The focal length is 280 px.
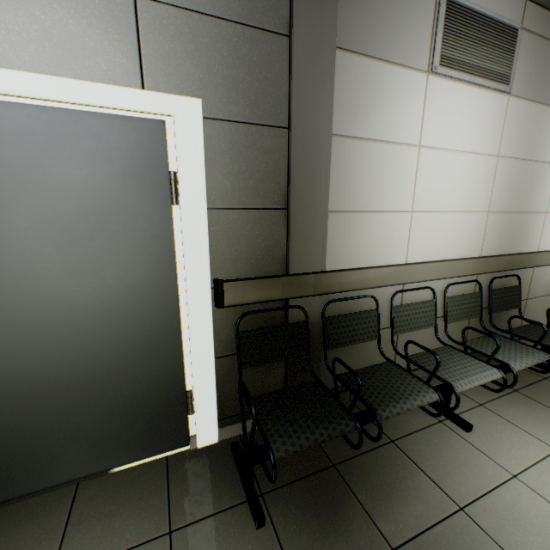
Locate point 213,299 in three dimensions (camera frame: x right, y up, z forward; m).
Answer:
(-0.39, -0.16, 1.76)

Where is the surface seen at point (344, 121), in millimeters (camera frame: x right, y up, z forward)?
(466, 1033, 1853)

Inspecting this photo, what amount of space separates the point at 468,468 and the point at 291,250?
1.82m

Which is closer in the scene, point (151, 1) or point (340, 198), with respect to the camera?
point (151, 1)

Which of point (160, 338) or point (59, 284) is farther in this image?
point (160, 338)

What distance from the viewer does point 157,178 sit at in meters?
1.48

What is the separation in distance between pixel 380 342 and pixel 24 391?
2.33 meters

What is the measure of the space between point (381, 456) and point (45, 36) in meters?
2.93

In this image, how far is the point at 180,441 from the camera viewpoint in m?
1.87

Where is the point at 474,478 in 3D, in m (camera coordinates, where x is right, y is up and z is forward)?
(1.24, -1.26, 1.71)

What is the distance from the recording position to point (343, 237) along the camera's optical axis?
205 cm

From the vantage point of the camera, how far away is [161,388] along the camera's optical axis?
174 cm

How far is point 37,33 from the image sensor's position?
1198 millimetres

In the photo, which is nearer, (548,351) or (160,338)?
(160,338)

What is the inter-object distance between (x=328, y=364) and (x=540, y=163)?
3.02 meters

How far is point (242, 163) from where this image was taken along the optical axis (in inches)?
65.1

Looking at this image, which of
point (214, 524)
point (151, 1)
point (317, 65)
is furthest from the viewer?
point (317, 65)

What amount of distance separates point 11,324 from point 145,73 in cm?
142

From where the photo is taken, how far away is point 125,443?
5.64 feet

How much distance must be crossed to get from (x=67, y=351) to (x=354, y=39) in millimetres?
2538

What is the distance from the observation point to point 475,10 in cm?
205

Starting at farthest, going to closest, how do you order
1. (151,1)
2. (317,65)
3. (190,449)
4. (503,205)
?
1. (503,205)
2. (190,449)
3. (317,65)
4. (151,1)

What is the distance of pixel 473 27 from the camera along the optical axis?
2.08 m
